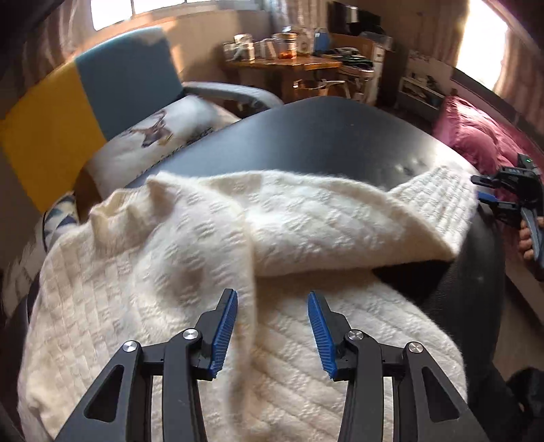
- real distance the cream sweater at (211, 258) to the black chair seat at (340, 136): 0.309 meters
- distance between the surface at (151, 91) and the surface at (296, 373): 0.890 meters
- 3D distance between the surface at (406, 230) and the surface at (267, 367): 0.143 meters
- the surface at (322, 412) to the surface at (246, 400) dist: 0.053 meters
